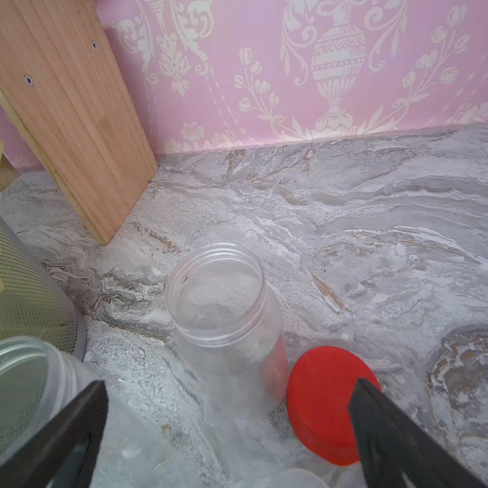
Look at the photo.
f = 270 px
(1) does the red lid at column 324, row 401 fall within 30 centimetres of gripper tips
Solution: Yes
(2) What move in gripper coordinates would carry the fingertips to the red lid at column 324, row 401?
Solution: 7.1 centimetres right; 9.8 centimetres down; 6.6 centimetres forward
